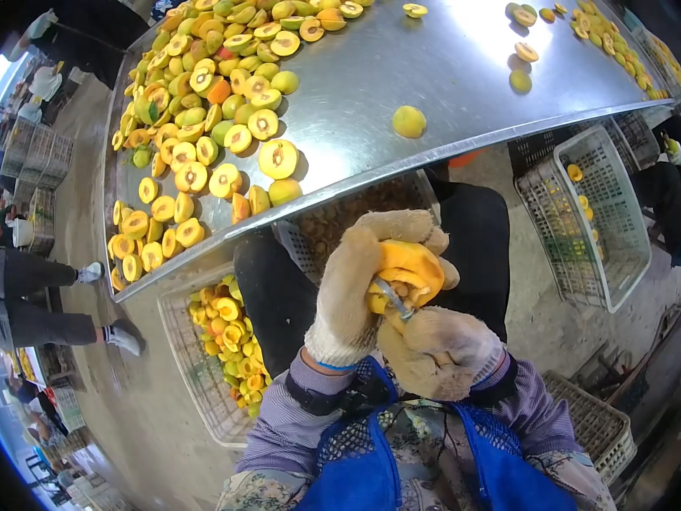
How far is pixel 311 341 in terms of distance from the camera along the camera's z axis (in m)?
0.219

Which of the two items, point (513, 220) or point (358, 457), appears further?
point (513, 220)

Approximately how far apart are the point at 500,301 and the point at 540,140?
29.46 inches

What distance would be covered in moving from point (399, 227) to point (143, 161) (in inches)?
27.45

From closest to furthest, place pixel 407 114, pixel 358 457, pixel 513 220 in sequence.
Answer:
pixel 358 457 < pixel 407 114 < pixel 513 220

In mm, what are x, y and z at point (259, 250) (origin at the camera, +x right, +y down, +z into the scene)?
(-134, -8, 418)

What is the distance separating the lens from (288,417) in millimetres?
237

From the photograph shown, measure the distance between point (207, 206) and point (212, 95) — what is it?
24.7 cm

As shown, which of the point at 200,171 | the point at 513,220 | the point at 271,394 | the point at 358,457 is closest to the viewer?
the point at 358,457

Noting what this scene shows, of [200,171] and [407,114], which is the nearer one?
[407,114]

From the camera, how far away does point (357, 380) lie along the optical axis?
0.875 ft

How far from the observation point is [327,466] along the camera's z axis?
0.574ft

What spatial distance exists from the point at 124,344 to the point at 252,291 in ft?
3.776

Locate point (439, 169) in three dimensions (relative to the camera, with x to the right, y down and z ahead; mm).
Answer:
(304, -264, 738)

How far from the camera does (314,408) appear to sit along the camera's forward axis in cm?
23.6

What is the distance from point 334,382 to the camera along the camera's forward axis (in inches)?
9.17

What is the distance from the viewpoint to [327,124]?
0.444 m

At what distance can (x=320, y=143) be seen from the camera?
1.474ft

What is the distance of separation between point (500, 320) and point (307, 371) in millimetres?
334

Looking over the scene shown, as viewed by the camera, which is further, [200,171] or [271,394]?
[200,171]

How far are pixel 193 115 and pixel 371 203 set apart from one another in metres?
0.520

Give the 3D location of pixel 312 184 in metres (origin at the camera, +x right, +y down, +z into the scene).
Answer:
(-0.051, -0.128, 0.461)

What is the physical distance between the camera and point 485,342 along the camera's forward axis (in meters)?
0.183
